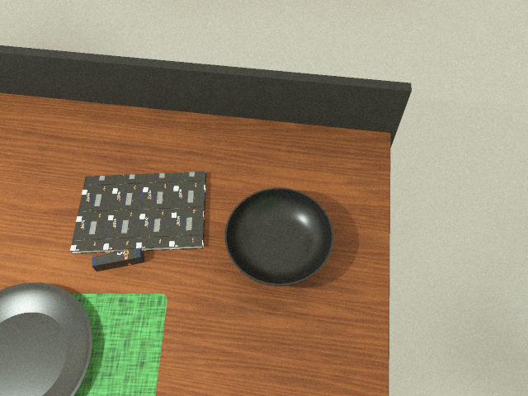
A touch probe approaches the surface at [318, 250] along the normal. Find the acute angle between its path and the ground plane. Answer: Approx. 48 deg
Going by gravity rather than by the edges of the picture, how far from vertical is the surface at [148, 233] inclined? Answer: Approx. 90 deg
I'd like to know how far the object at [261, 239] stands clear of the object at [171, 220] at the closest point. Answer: Approx. 5 cm
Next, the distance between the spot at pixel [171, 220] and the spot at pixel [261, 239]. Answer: Approx. 16 cm
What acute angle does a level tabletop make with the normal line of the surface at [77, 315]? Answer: Approx. 65 deg
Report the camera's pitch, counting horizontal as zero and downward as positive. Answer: Approx. 59 deg
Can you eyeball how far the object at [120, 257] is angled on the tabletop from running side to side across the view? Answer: Approx. 11 deg
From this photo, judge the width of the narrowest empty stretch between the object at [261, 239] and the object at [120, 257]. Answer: Approx. 14 cm
